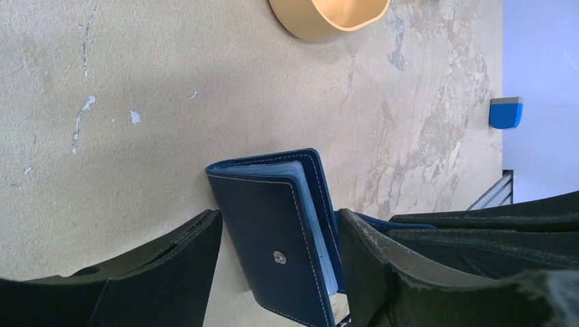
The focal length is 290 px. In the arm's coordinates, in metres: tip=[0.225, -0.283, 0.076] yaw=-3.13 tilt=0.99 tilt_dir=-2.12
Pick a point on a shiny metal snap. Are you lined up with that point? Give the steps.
Shiny metal snap: pixel (278, 255)
Where the gripper would land if lowered vertically: (258, 210)
Gap right in the picture ≈ 0.014 m
Gap up in the picture ≈ -0.029 m
Picture right, in the arm's axes = (cos(yaw), sin(yaw)) = (cos(-3.13), sin(-3.13)) = (-1.000, -0.012)
Picture up, in the arm's axes = (-sin(yaw), cos(yaw)) = (0.012, -1.000)
Move = gap right × picture right + gap up × picture up = 0.014 × (-1.000, -0.012) + (-0.029) × (0.012, -1.000) = (-0.014, 0.029) m
New position = tip + move = (0.225, -0.283) + (-0.014, 0.029) = (0.211, -0.254) m
Length of the move = √((-0.014)² + 0.029²) = 0.032 m
Lined up (within 0.02 m)? 0.032 ≥ 0.02, so no
